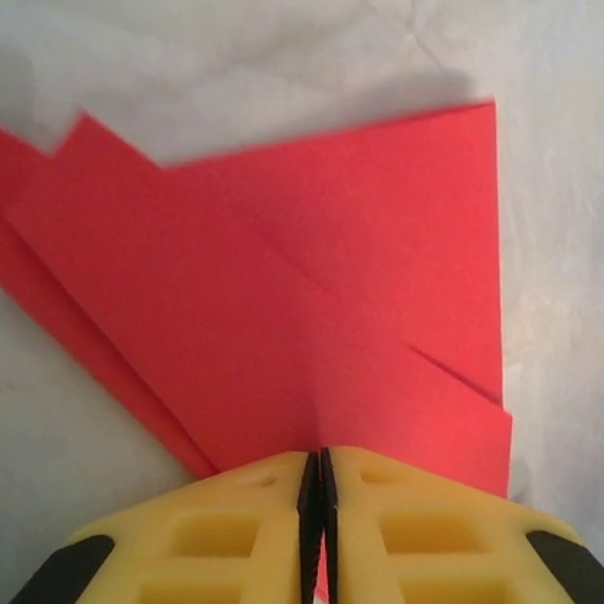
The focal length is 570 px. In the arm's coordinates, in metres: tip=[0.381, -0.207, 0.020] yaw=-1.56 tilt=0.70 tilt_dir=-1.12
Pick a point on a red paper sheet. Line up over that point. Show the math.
Red paper sheet: pixel (266, 365)
Spot straight below the gripper: (310, 470)
Offset right in the image ≈ -0.009 m
Offset up in the image ≈ 0.021 m
Image right, in the arm's axes = (cos(yaw), sin(yaw)) = (cos(-1.56), sin(-1.56)) = (0.011, -1.000)
Image up, in the arm's axes = (-sin(yaw), cos(yaw)) = (1.000, 0.011)
Move = offset right × image right + offset up × image up = -0.009 × (0.011, -1.000) + 0.021 × (1.000, 0.011) = (0.021, 0.009) m
Goal = tip + move = (0.381, -0.207) + (0.021, 0.009) = (0.402, -0.198) m
Length of the move = √(0.021² + 0.009²) = 0.023 m
Lined up before moving (within 0.02 m)? 0.023 ≥ 0.02, so no
